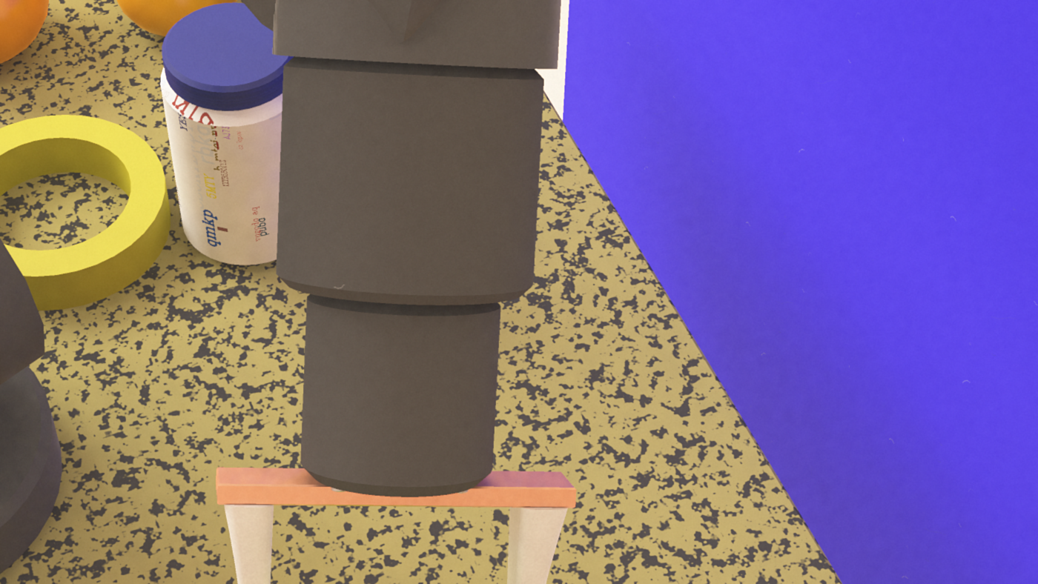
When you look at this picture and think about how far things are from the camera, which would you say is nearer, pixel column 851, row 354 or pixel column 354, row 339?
pixel column 354, row 339
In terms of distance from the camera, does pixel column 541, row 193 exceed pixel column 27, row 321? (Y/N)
Y
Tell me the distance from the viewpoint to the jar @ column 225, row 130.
about 85.0 cm
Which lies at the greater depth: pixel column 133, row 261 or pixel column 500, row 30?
pixel column 133, row 261
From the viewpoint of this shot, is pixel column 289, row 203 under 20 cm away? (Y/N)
N
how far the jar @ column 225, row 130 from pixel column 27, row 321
about 14.3 cm
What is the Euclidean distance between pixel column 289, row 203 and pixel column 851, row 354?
about 61.9 cm
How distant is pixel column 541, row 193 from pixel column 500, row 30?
about 45.9 cm
